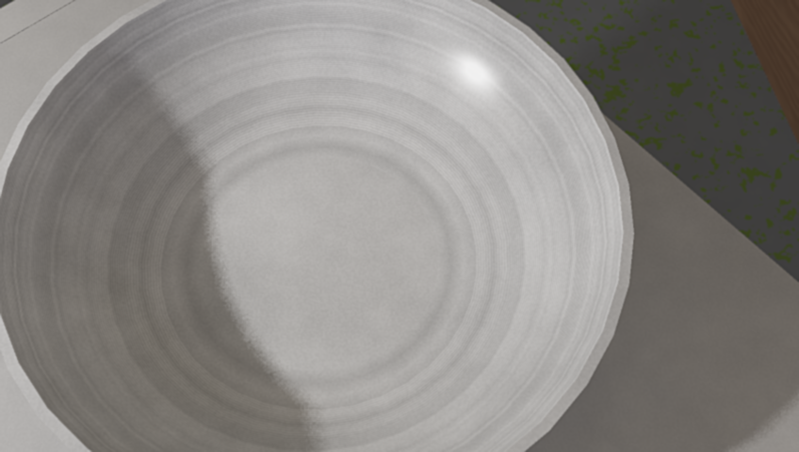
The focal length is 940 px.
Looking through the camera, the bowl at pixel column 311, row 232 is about 30.6 centimeters away.
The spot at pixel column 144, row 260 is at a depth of 29.8 centimeters.
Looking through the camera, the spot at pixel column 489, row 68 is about 30.9 centimeters away.
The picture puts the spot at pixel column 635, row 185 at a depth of 32.0 centimeters.
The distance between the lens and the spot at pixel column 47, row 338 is 26.2 centimeters.
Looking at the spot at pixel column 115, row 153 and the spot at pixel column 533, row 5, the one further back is the spot at pixel column 533, row 5.
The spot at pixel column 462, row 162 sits 31.4 centimeters from the camera.
